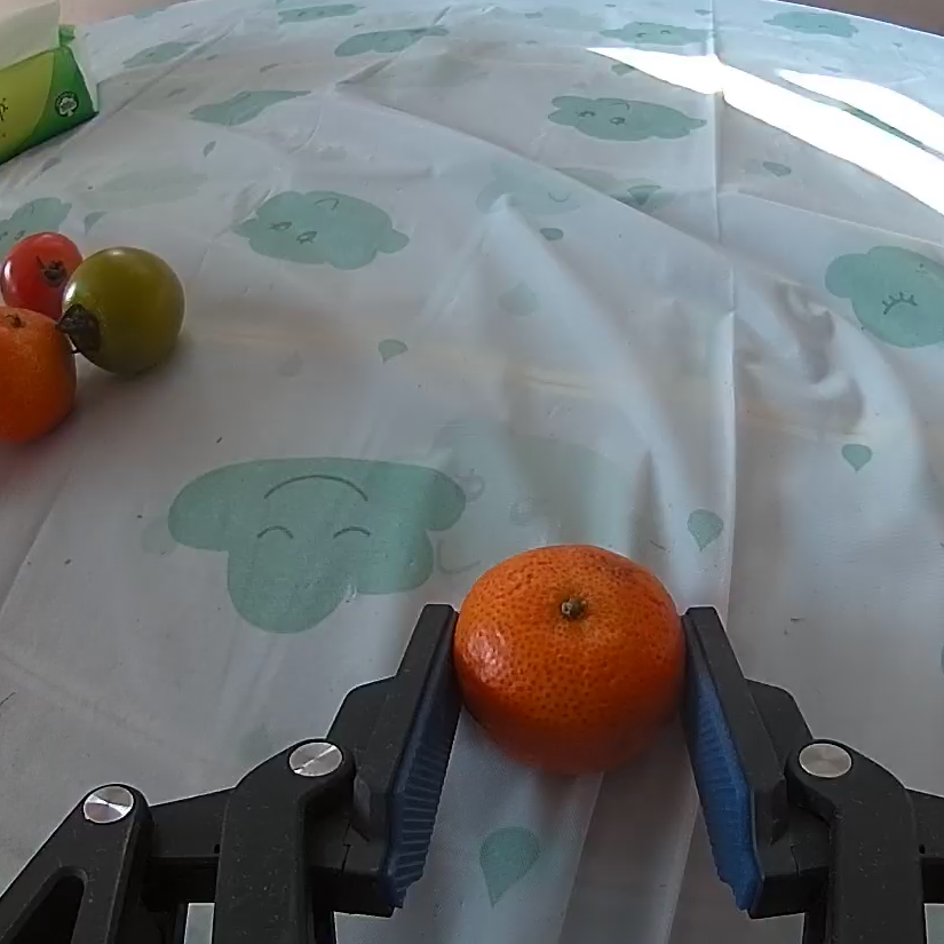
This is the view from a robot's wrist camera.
Should the photographer's focus distance for the green tissue pack be set nearer or farther compared with that for the mandarin at pixel column 564, row 636? farther
Between the claim that the green tissue pack is further left than the mandarin at pixel column 564, row 636 and the claim that the mandarin at pixel column 564, row 636 is further left than the green tissue pack, which is correct, the first claim or the second claim? the first claim
If a cord tied at the lens exactly reached the mandarin at pixel column 564, row 636, would it be too short for the green tissue pack? yes
Would it be wrong to deny that the green tissue pack is to the right of the mandarin at pixel column 564, row 636, from the camera's perspective? no
Would it be wrong to say the green tomato at pixel column 119, row 306 is in the left half of the picture? no
